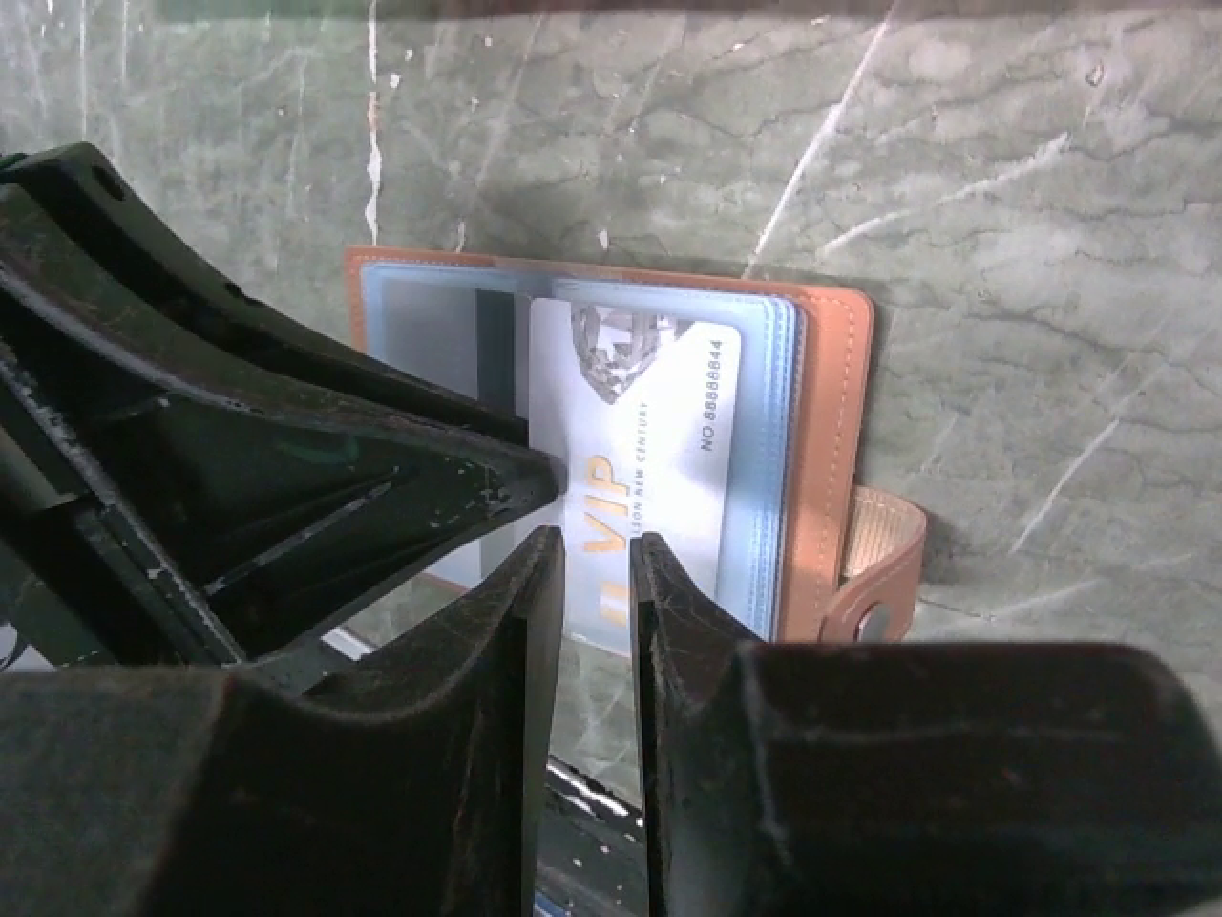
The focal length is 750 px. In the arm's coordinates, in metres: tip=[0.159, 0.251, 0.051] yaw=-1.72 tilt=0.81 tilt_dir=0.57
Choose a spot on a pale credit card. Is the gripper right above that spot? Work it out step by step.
Pale credit card: at (634, 390)
Spot straight below the gripper: (692, 491)
Gap right in the picture ≈ -0.016 m
Gap up in the picture ≈ 0.022 m
Picture right, in the arm's axes = (cos(yaw), sin(yaw)) = (cos(-1.72), sin(-1.72)) = (-0.149, -0.989)
Picture up, in the arm's axes = (-sin(yaw), cos(yaw)) = (0.989, -0.149)
Move = gap right × picture right + gap up × picture up = -0.016 × (-0.149, -0.989) + 0.022 × (0.989, -0.149) = (0.024, 0.013) m
Target = tip + move = (0.159, 0.251) + (0.024, 0.013) = (0.183, 0.264) m
Length of the move = √(0.024² + 0.013²) = 0.027 m
Lined up (within 0.02 m)? 0.027 ≥ 0.02, so no
